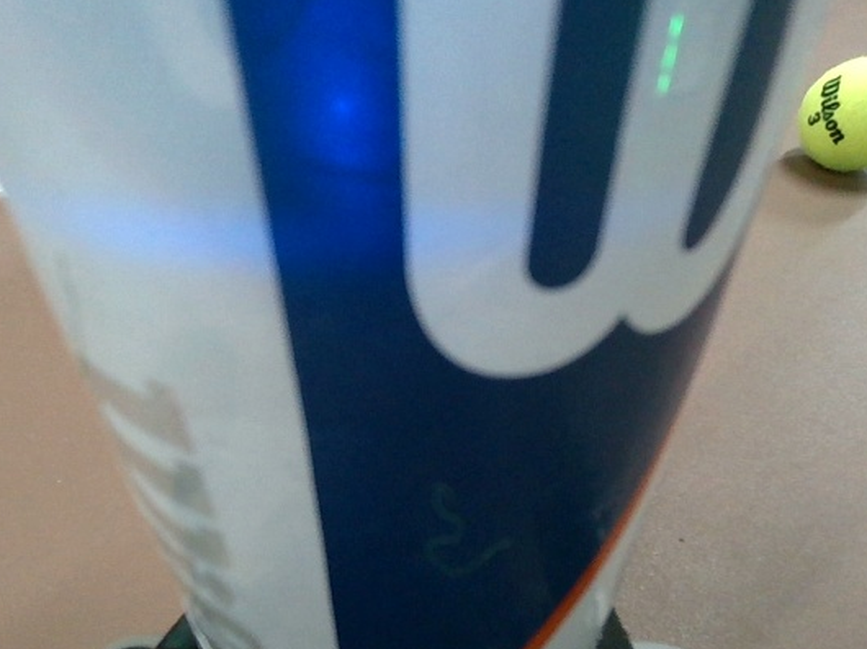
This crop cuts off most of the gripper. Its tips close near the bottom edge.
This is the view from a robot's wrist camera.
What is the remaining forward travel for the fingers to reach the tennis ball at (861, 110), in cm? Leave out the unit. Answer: 26.1
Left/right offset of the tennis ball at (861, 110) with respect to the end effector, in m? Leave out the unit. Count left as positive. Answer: -0.275
